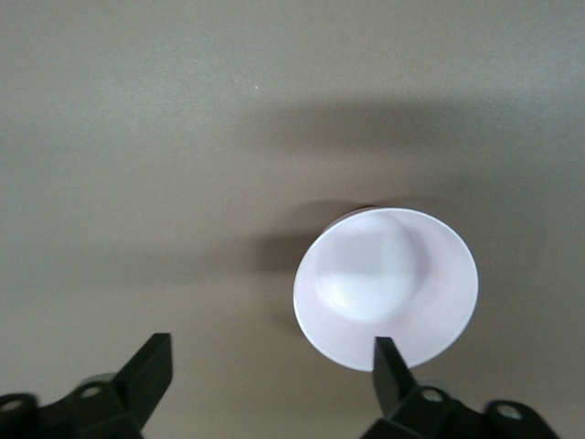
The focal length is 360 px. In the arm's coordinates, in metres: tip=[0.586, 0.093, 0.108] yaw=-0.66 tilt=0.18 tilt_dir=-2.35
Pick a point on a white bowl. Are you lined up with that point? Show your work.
White bowl: pixel (388, 272)
Going straight down, the gripper lands at: (284, 266)
Gap right in the picture ~ 0.079 m
Gap up in the picture ~ -0.006 m
Picture right, in the arm's axes = (cos(yaw), sin(yaw)) = (cos(-0.66), sin(-0.66)) = (0.790, -0.613)
Picture up, in the arm's axes = (-sin(yaw), cos(yaw)) = (0.613, 0.790)
Move = gap right * picture right + gap up * picture up = 0.079 * (0.790, -0.613) + (-0.006) * (0.613, 0.790) = (0.059, -0.053) m
Goal = tip + move = (0.586, 0.093) + (0.059, -0.053) = (0.645, 0.040) m
Distance to move = sqrt(0.059**2 + (-0.053)**2) = 0.079 m
Lined up (within 0.02 m)? 0.079 >= 0.02, so no
